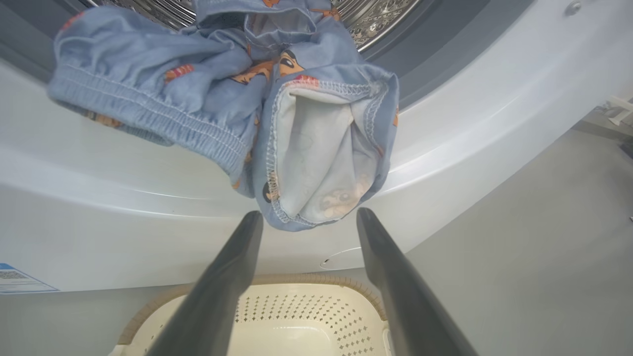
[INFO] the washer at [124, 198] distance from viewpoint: 193 millimeters
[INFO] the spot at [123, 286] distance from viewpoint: 322 millimeters
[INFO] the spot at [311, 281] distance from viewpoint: 307 millimeters
